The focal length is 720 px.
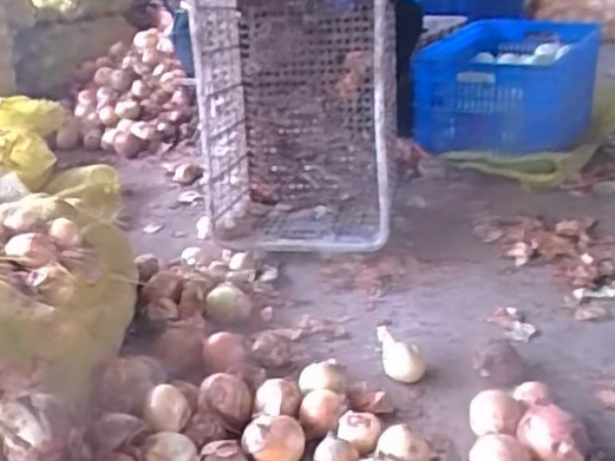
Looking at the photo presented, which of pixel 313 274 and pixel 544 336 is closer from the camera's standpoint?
pixel 544 336

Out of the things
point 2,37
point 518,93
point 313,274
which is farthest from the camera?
point 2,37

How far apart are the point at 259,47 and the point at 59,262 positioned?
74.0 cm

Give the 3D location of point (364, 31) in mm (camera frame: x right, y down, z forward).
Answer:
(117, -412, 1490)

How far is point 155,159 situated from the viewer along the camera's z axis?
1950 millimetres

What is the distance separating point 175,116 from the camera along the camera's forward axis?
2142mm

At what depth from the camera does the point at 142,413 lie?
0.926 meters

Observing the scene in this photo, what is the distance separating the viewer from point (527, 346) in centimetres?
115.0

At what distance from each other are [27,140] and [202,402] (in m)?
1.074

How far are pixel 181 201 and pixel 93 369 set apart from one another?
0.756 meters

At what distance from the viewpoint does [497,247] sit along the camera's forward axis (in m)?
1.397

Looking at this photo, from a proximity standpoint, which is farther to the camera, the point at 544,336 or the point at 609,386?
the point at 544,336

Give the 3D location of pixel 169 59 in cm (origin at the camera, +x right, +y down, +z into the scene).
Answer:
(-44.1, -54.7, 227.5)

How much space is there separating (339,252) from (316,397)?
17.42 inches

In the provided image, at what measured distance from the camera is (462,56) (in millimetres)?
1916

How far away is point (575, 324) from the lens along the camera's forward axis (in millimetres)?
1185

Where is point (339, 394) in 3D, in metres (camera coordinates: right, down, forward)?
(0.042, 0.220, 0.980)

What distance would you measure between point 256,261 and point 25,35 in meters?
1.566

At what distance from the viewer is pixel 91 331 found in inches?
40.23

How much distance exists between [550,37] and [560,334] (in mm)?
979

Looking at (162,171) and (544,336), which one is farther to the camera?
(162,171)

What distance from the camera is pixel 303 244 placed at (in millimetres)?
1413

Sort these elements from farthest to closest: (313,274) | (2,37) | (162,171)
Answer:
(2,37)
(162,171)
(313,274)
